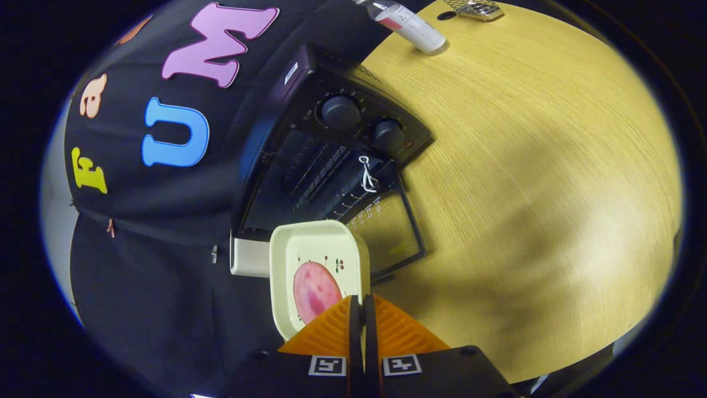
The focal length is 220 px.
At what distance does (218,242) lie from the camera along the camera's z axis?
3.354 ft

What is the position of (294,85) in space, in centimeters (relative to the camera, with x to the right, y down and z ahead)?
(-5.6, -12.4, 17.8)

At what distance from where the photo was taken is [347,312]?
11.4cm

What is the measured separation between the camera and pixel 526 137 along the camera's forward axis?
0.577 ft

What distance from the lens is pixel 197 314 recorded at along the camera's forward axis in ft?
2.098

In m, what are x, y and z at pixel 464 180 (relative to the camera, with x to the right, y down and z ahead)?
(0.130, -0.027, 0.236)

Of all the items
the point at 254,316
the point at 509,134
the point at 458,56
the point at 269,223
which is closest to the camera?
the point at 509,134

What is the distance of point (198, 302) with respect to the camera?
682 millimetres

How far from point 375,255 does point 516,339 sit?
0.246 meters

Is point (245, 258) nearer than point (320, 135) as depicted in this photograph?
No

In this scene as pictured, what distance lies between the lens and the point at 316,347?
77 mm

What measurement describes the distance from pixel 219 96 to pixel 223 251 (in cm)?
79.4

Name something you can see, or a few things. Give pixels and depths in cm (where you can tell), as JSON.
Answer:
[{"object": "bottle", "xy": [405, 23]}, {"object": "black toaster oven", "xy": [334, 161]}, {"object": "wooden table", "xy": [529, 194], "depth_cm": 17.0}, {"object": "small wire basket", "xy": [468, 1]}, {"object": "cream square dish", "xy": [317, 275]}]

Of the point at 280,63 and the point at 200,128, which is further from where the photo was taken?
the point at 200,128

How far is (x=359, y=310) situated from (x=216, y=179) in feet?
2.981

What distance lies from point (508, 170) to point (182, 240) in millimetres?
1327

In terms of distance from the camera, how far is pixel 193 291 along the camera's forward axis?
70.6 centimetres

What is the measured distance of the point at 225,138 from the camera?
68.3cm
